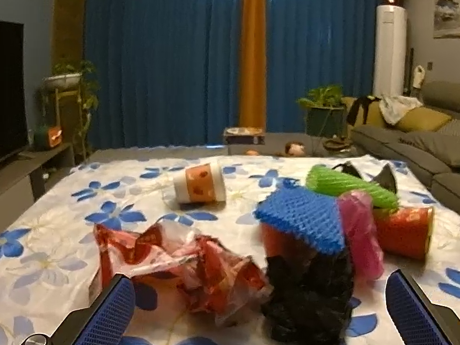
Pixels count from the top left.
Question: Which fits the blank to make this true, closer to or farther from: 'the crumpled red wrapper is ___ the camera than the white-and-orange cup at pixel (199, 182)'?
Answer: closer to

Question: A mislabeled point sits on the red paper cup at pixel (409, 230) although it was supposed to mark the white-and-orange cup at pixel (199, 182). Is the mistake an offset to the left or right?
Answer: right

Question: In pixel coordinates, is x of the red paper cup at pixel (409, 230) minus x of the crumpled red wrapper positive or negative?
Answer: positive

Question: Suppose a leash fixed at the camera lets a toy go as far as the crumpled red wrapper at most. Could the toy get to the white-and-orange cup at pixel (199, 182)?
Answer: no

